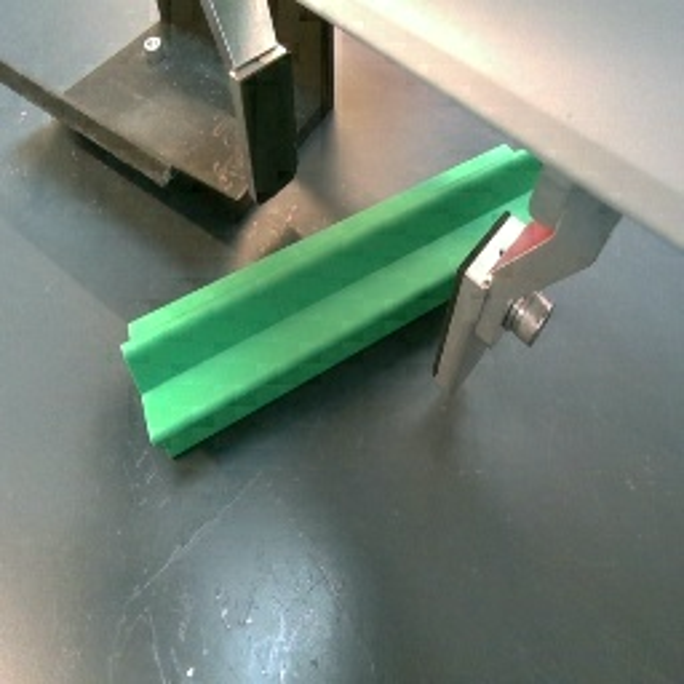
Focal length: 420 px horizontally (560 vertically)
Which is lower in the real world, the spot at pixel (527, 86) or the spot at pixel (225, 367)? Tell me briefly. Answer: The spot at pixel (225, 367) is lower.
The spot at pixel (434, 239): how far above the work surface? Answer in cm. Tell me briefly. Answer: Its height is 2.0 centimetres.
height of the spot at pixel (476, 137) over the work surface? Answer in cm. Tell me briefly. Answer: Its height is 0.0 centimetres.
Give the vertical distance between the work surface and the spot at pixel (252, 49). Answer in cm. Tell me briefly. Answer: It's 5.8 centimetres up.
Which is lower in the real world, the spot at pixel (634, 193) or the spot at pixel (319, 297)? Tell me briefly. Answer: The spot at pixel (319, 297) is lower.
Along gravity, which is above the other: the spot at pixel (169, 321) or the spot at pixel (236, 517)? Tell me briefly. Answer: The spot at pixel (169, 321) is higher.
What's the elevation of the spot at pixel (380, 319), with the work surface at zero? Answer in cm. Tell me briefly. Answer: It's 1.9 centimetres up.
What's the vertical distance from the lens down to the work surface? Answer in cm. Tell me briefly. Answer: It's 12.6 centimetres up.
